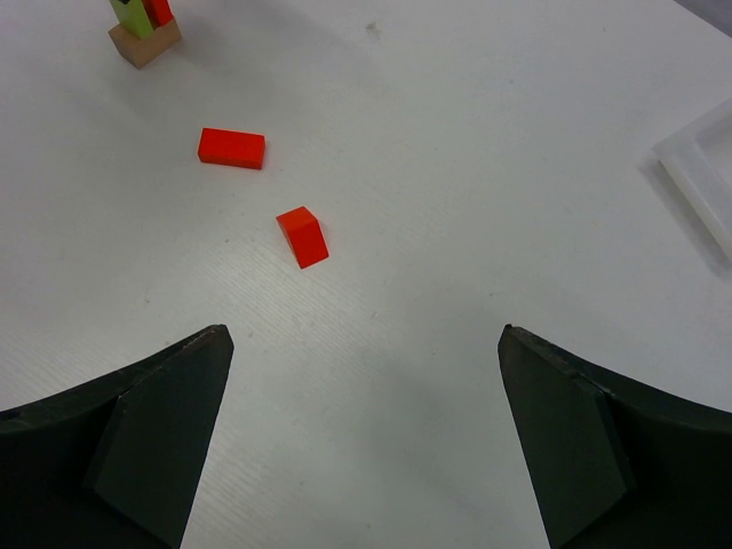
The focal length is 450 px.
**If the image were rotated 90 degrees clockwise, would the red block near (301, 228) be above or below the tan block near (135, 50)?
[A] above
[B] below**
[B]

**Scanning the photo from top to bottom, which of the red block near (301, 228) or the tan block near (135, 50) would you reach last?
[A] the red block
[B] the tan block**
[A]

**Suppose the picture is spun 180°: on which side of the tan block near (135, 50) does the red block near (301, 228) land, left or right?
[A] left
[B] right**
[A]

